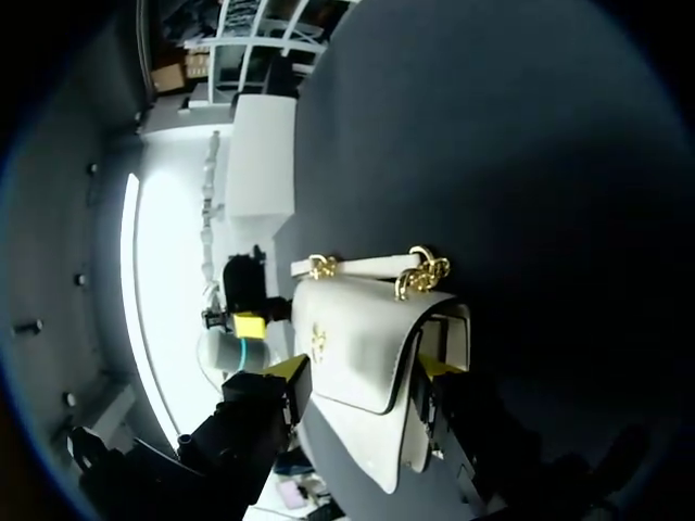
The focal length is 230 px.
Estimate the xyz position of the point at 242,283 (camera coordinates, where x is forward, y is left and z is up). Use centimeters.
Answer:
(32.5, 18.1, -2.1)

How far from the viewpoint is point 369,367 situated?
0.113 m

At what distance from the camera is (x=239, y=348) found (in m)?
0.426

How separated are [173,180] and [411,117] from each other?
3022 millimetres

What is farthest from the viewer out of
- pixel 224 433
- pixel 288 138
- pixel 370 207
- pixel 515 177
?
pixel 288 138

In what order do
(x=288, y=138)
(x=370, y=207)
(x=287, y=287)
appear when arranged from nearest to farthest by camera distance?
(x=370, y=207) < (x=288, y=138) < (x=287, y=287)

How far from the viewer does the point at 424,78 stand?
0.411 ft

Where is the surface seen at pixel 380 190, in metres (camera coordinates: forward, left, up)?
(0.191, -0.018, 0.069)

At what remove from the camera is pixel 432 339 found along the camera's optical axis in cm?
11.9

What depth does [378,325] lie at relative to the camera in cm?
11.8

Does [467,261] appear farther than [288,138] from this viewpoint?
No

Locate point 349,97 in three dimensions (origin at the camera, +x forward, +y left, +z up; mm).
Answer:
(225, 13, 212)

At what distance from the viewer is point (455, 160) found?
0.394ft

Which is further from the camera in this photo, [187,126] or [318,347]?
[187,126]

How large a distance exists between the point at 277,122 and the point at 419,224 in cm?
45.6

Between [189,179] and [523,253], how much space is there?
9.998 ft

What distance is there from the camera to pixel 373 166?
19.8 centimetres

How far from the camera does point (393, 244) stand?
0.596 ft

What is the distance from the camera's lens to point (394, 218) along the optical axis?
7.02 inches

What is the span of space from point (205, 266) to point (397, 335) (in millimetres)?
2051

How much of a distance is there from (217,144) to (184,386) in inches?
105.94

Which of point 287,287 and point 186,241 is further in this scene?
point 186,241

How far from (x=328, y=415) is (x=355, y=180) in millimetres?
232
